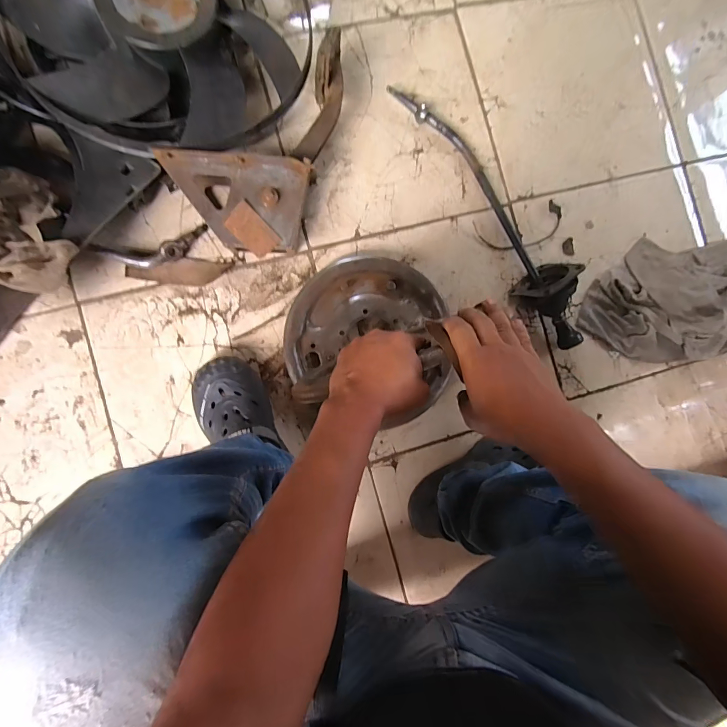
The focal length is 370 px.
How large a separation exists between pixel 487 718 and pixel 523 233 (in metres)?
0.717

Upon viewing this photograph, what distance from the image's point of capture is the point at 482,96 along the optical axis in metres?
0.701

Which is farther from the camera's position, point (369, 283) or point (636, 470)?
point (369, 283)

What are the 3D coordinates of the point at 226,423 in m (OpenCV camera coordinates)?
(-0.213, 0.093, 0.576)

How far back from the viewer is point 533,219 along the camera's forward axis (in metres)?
0.721

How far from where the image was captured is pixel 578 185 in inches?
28.71

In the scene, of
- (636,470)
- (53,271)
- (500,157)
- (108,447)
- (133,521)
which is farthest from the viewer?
(500,157)

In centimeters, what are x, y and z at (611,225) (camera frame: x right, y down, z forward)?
(49.8, -27.7, 74.3)

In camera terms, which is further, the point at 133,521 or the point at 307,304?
the point at 307,304

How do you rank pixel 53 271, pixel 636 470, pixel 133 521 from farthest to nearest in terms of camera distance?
1. pixel 53 271
2. pixel 636 470
3. pixel 133 521

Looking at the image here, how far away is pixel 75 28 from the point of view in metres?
0.529

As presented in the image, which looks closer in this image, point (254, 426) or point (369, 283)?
point (254, 426)

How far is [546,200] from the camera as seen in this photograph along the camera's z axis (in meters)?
0.720

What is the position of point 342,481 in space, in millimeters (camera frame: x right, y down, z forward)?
(-16, 88, 275)

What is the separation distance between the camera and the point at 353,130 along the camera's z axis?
0.676 metres

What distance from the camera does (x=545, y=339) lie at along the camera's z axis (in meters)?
0.722

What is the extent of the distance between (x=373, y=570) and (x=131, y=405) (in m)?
0.510

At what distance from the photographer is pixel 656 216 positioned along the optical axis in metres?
0.755

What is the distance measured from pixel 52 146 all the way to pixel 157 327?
0.330m

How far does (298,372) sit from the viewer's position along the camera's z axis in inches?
24.60

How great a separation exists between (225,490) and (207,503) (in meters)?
0.051

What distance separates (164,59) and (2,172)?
280 mm

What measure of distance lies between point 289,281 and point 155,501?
47.7 centimetres
